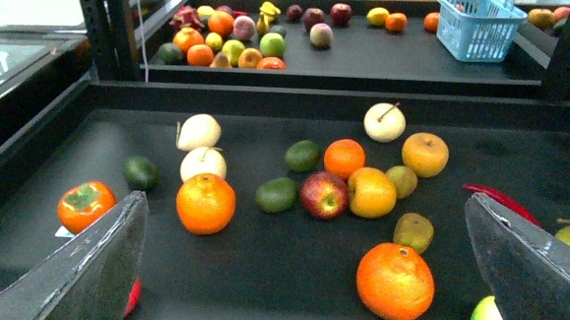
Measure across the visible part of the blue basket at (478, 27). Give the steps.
True span ~ 25.5 cm
Edges: (441, 16), (526, 19)
Span in pixels = sqrt((526 - 441)**2 + (19 - 16)**2) = 85 px
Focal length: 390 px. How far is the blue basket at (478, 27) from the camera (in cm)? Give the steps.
Distance from the camera = focal length * true span / span in pixels = 390 * 25.5 / 85 = 117.0 cm
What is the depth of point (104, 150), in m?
0.836
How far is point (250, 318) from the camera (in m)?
0.513
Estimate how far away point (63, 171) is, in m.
0.776
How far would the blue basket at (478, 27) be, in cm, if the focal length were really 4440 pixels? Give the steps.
Distance from the camera = focal length * true span / span in pixels = 4440 * 25.5 / 85 = 1332.0 cm
